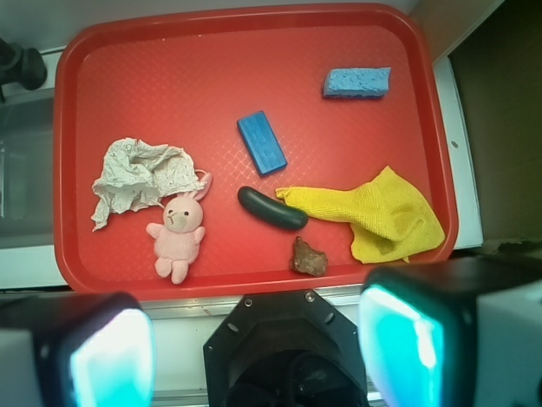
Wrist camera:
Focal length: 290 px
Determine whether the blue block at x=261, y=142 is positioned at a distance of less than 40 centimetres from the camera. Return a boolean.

true

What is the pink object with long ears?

The pink object is a soft toy rabbit.

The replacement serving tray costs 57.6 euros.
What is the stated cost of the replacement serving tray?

The replacement serving tray costs 57.6 euros.

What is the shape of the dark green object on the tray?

The dark green object is elongated with rounded ends.

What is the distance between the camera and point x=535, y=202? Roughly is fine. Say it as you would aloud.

twenty-four centimetres

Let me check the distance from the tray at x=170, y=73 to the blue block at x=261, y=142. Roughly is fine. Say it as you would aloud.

thirteen centimetres

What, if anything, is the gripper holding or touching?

Nothing at all

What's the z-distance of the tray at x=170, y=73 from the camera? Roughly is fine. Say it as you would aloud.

thirty centimetres

